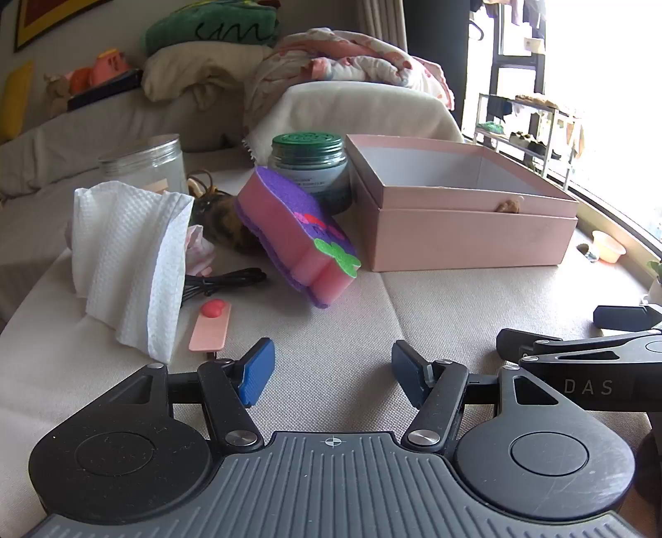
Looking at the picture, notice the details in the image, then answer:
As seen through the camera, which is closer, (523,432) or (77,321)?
(523,432)

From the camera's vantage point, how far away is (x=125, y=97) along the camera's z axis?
774 millimetres

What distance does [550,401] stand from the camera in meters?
0.064

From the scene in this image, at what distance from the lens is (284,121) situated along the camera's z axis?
394mm

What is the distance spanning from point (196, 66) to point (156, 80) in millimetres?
145

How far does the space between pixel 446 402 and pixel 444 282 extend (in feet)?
0.534

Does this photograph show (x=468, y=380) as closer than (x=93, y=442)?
No

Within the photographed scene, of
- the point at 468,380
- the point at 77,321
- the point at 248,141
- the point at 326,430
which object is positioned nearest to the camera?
the point at 468,380

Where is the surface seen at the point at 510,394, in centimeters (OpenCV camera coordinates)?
(4.8, 3.3, 7.0)

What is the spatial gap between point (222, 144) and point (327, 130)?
65.1 centimetres

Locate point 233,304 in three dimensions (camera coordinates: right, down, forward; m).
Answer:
(-0.066, 0.020, 0.201)

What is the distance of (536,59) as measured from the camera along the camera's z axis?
67.94 inches

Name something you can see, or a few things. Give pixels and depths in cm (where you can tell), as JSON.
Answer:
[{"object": "crumpled white paper towel", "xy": [124, 257], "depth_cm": 15.7}, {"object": "black cable", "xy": [224, 279]}, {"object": "green perforated lid", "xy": [308, 139], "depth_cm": 26.1}, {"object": "red heart", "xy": [210, 327], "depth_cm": 17.2}, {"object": "clear plastic jar", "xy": [145, 166]}]

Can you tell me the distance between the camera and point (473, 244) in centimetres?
22.6

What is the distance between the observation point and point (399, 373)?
5.13 inches

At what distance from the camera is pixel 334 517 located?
0.130 feet

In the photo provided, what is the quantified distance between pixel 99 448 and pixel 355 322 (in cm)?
15.9

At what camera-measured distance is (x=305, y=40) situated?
557mm
